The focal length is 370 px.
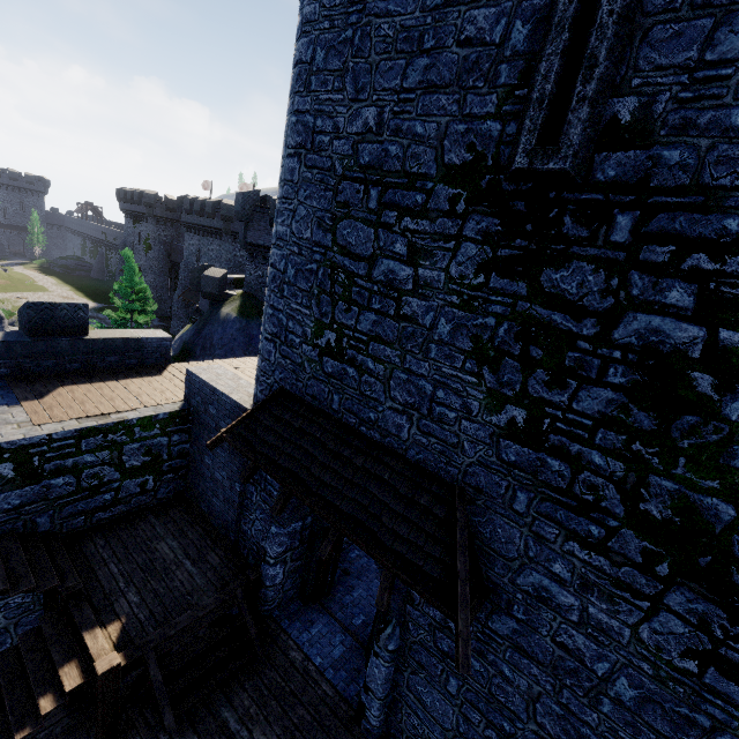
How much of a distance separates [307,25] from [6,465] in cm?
1016

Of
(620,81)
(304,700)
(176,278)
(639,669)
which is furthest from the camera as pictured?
(176,278)

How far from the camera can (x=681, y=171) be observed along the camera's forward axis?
366cm

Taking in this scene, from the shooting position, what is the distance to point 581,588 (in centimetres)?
462

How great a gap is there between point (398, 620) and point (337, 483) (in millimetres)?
2632

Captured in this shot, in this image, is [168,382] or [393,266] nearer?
[393,266]

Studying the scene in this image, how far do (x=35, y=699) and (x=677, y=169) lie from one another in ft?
39.3

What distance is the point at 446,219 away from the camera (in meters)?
5.23

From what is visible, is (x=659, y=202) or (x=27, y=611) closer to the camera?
(x=659, y=202)

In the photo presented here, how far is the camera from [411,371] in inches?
230

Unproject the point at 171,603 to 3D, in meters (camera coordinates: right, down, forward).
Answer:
(-4.19, 4.94, 7.81)

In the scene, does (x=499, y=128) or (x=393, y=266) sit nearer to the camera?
(x=499, y=128)

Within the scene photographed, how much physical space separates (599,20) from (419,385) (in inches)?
182

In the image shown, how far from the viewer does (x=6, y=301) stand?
4631cm

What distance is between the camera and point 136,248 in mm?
56469

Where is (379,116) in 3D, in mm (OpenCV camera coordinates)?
(152, -3933, 5734)

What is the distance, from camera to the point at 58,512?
8477mm

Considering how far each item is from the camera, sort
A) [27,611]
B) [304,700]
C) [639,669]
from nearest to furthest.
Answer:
[639,669], [304,700], [27,611]

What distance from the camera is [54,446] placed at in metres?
8.00

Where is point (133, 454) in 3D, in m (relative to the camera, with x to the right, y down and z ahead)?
(-6.00, 2.16, 9.38)

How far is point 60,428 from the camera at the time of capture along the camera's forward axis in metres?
8.07

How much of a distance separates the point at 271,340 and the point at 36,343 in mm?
7149

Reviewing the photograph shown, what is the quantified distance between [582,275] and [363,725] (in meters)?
8.70
